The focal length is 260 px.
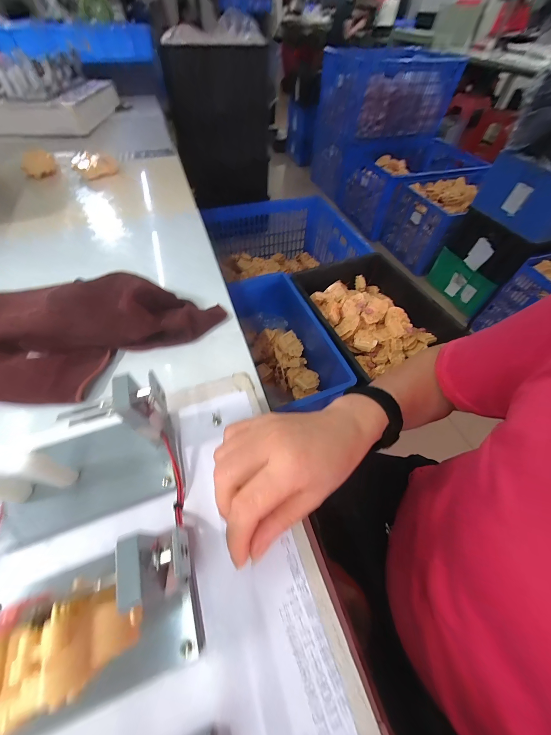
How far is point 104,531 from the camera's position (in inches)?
7.45

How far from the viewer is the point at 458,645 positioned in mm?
205

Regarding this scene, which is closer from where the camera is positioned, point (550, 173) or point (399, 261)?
point (550, 173)

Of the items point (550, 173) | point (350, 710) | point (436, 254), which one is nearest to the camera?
point (350, 710)

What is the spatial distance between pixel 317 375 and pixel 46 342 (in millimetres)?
729

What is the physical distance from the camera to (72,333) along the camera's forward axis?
33.0cm

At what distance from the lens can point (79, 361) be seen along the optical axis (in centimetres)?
33.6

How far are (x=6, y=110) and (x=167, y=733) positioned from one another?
1.438 metres

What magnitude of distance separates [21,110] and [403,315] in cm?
140.5

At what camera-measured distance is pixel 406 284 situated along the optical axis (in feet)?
3.143

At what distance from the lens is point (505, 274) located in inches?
54.07

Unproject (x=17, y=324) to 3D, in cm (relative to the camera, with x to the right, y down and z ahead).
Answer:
(-31.9, -5.3, 32.1)

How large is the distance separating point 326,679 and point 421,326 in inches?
39.27

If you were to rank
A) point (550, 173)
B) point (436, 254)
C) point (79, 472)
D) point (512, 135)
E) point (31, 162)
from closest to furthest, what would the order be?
point (79, 472)
point (31, 162)
point (550, 173)
point (512, 135)
point (436, 254)

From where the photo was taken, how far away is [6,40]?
43.37 inches

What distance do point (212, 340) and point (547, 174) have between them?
1.717 metres

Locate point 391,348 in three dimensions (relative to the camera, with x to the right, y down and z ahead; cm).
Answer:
(37.5, -6.1, 83.8)

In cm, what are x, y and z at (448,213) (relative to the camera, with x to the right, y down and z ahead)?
(98.1, -86.9, 146.7)

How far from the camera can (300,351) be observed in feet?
3.072

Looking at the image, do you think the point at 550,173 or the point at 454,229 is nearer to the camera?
the point at 550,173

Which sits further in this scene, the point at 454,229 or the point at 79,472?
the point at 454,229

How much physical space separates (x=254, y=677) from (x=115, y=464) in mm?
168

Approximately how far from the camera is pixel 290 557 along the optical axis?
18.5cm
